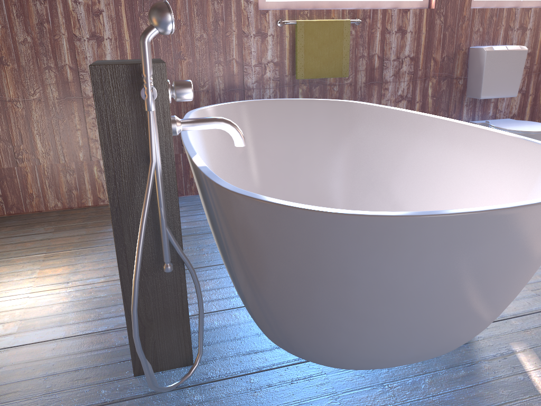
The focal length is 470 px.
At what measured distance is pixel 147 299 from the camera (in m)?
1.42

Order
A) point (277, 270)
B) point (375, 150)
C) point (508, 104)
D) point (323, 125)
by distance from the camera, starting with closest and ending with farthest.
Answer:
point (277, 270)
point (375, 150)
point (323, 125)
point (508, 104)

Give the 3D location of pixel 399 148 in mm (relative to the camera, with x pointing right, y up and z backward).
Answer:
(638, 267, -2313)

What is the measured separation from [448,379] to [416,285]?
523mm

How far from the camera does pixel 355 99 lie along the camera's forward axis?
331 centimetres

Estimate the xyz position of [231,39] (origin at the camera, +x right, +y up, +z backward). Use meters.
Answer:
(-0.25, 1.03, -2.95)

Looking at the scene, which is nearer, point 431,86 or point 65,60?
point 65,60

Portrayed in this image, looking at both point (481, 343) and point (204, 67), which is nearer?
point (481, 343)

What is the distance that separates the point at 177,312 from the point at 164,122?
1.94 ft

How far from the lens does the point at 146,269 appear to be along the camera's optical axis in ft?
4.55

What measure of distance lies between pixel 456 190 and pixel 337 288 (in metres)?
1.04

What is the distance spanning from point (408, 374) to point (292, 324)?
1.46 ft

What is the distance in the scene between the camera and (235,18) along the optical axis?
115 inches

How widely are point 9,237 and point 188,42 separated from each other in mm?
1533

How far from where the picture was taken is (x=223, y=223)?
132 centimetres

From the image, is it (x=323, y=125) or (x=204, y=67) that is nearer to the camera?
(x=323, y=125)

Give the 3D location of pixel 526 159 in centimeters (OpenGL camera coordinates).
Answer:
(89, 15, -162)

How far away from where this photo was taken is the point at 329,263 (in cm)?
110

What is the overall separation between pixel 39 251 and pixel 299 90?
1.88m

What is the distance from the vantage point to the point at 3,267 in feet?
7.31

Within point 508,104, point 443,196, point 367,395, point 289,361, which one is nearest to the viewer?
point 367,395

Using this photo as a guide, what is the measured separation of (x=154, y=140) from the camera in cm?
119

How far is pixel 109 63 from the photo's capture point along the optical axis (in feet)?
4.07
